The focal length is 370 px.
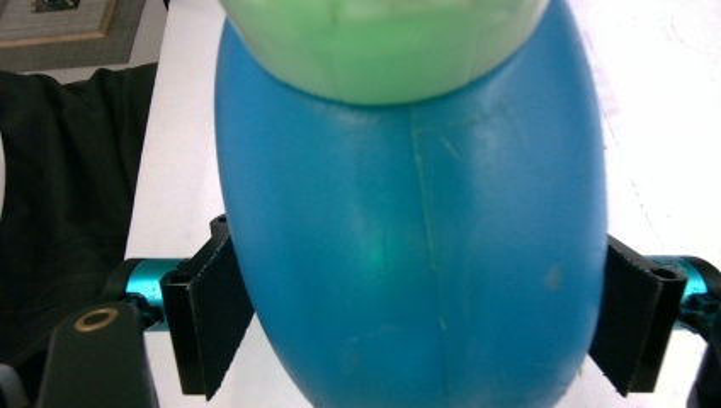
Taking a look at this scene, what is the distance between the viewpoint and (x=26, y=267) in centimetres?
23.1

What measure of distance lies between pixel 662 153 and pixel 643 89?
45mm

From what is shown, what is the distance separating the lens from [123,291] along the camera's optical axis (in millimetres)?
71

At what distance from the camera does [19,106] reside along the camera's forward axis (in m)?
0.265

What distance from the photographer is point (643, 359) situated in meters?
0.069

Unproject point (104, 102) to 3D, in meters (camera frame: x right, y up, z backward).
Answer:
(-0.201, 0.079, -0.289)

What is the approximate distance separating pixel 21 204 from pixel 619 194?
0.369 meters

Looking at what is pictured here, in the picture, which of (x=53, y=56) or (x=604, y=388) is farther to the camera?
(x=53, y=56)

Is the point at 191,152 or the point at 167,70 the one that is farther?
the point at 167,70

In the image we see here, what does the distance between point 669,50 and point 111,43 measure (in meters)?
1.483

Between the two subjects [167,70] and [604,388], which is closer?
[604,388]

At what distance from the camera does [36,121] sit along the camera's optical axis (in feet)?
0.863

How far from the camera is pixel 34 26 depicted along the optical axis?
1.261m

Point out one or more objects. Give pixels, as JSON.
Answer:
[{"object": "cap", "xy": [383, 43]}, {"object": "bottle", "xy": [408, 255]}]

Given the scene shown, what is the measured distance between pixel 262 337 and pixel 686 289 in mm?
179

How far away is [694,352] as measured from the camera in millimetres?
171

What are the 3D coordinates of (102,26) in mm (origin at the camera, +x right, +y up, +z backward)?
(-863, 595, -1231)

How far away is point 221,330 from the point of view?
0.077 metres
